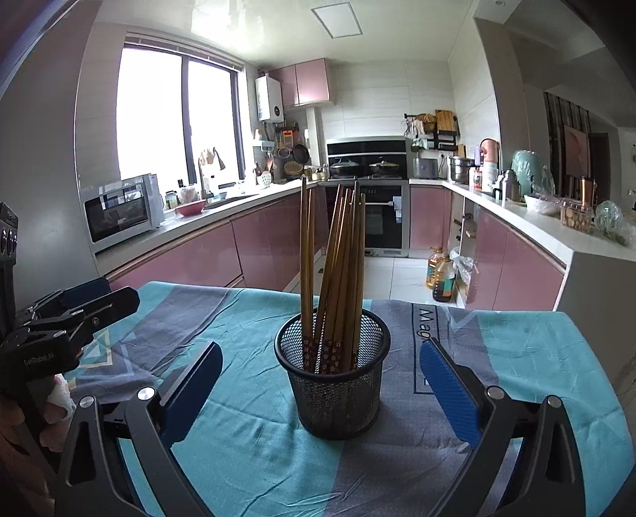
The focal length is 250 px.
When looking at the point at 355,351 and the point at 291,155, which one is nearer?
the point at 355,351

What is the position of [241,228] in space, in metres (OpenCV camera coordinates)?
(-0.412, -0.250, 1.229)

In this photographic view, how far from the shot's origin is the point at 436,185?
1934 millimetres

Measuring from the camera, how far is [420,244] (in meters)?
2.242

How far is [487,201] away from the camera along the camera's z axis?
2.812 feet

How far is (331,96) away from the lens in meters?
2.107

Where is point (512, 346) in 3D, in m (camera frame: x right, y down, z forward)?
(0.257, 0.095, 0.239)

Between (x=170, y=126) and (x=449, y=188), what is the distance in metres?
2.250

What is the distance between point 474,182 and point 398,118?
1340 mm

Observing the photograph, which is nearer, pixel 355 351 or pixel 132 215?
pixel 355 351

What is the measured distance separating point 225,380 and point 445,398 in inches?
9.83

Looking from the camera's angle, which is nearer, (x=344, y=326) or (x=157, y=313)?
(x=344, y=326)

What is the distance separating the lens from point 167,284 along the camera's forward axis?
1.636ft

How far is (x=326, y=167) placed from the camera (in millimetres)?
2557

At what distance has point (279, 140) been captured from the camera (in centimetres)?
242.9

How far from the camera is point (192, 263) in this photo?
90.2 centimetres

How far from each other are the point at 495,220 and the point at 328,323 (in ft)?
3.245

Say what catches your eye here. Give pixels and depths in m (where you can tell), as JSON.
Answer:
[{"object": "microwave", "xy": [119, 211], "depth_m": 0.686}, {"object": "black mesh cup", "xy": [333, 380]}]
